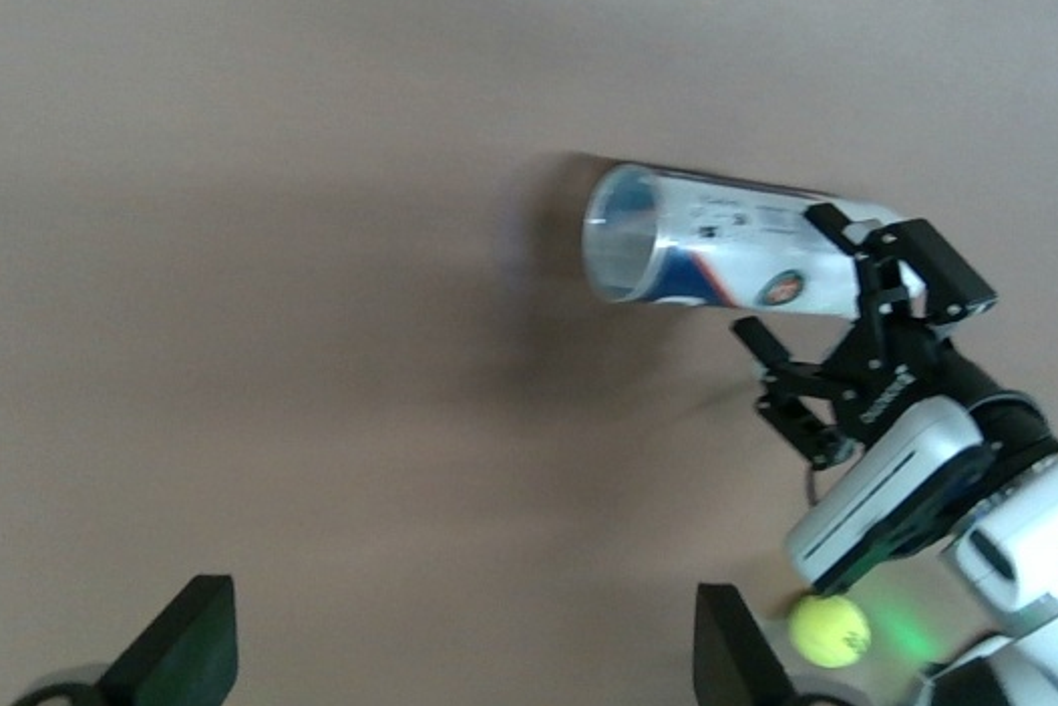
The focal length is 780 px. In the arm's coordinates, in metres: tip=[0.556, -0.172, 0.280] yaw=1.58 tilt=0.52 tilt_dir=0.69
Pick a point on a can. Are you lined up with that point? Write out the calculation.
Can: pixel (672, 236)
Going straight down, the gripper lands at: (304, 212)
Error right in the image ≈ 0.171 m
Error up in the image ≈ -0.011 m
Image right, in the arm's axes = (cos(yaw), sin(yaw)) = (cos(1.58), sin(1.58)) = (-0.009, 1.000)
Image up, in the arm's axes = (-sin(yaw), cos(yaw)) = (-1.000, -0.009)
Move = error right × image right + error up × image up = 0.171 × (-0.009, 1.000) + (-0.011) × (-1.000, -0.009) = (0.009, 0.171) m
New position = tip + move = (0.556, -0.172) + (0.009, 0.171) = (0.565, -0.001) m
Distance to move = √(0.009² + 0.171²) = 0.171 m
Lined up (within 0.02 m)? 0.171 ≥ 0.02, so no
